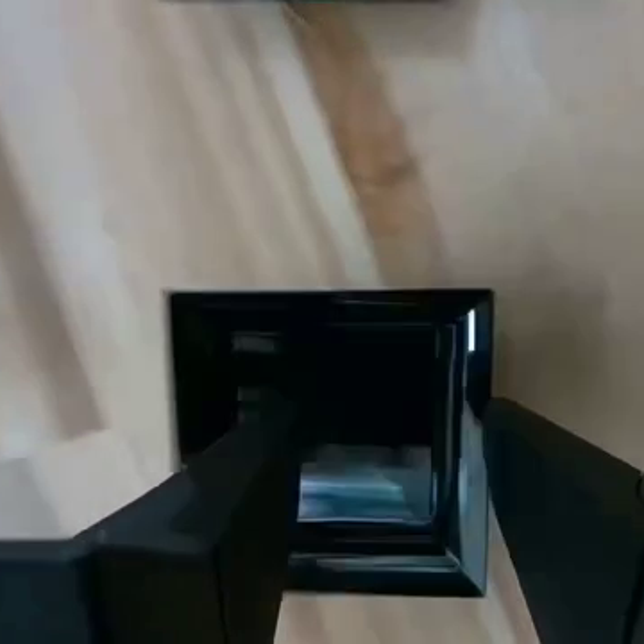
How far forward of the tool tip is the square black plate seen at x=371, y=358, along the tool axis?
1.5 centimeters

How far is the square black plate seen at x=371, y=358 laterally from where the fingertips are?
left 0.6 centimeters

